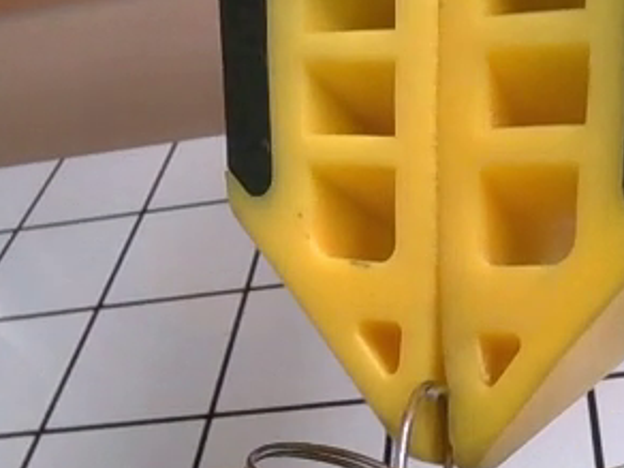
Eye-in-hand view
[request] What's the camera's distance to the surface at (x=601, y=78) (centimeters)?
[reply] 8.1
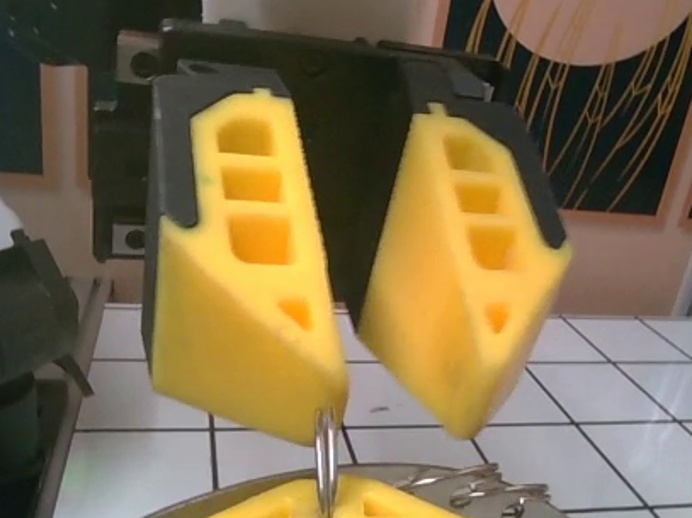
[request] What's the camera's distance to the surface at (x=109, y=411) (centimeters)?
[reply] 49.3
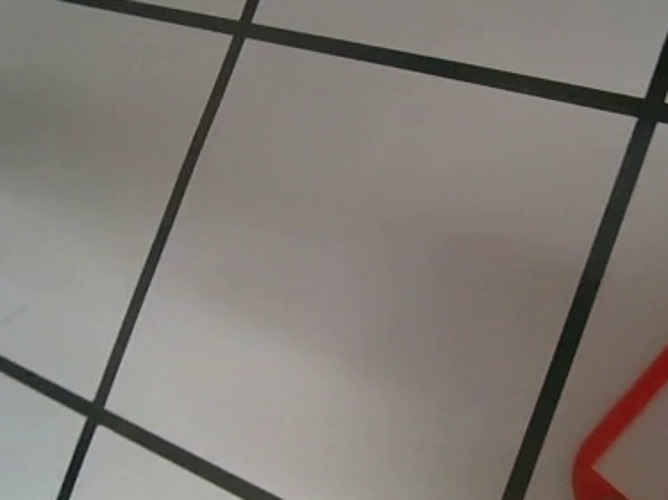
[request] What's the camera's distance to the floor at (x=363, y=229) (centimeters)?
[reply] 15.3
